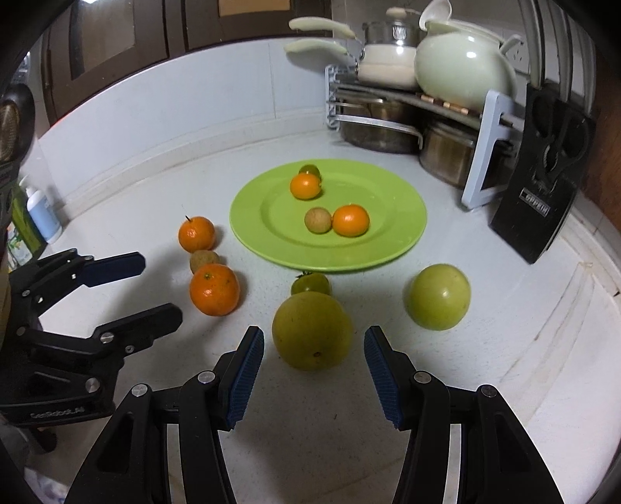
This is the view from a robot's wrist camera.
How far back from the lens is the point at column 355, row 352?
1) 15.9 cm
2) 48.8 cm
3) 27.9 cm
1)
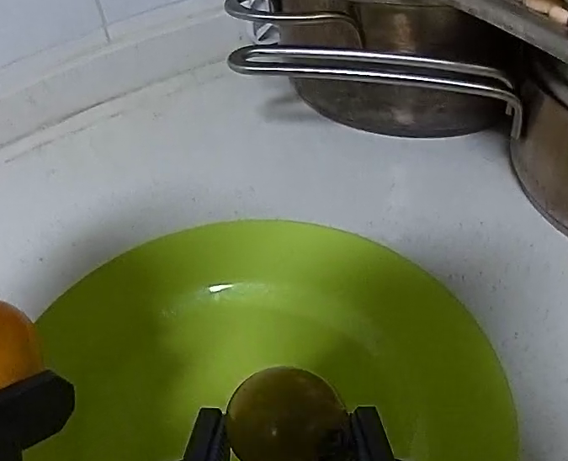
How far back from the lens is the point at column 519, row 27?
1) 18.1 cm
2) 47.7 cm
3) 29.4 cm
1)
